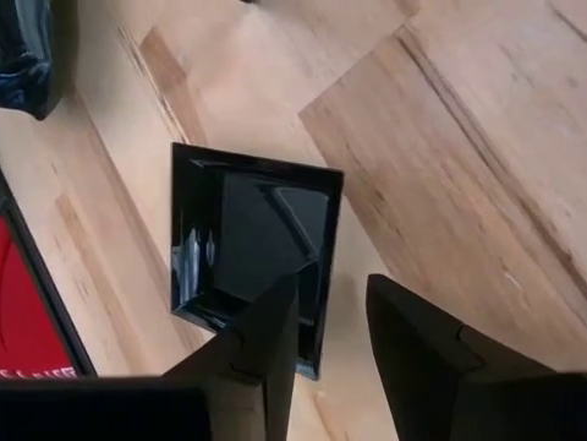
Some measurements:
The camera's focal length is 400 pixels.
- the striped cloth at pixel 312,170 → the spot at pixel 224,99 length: Not in this picture.
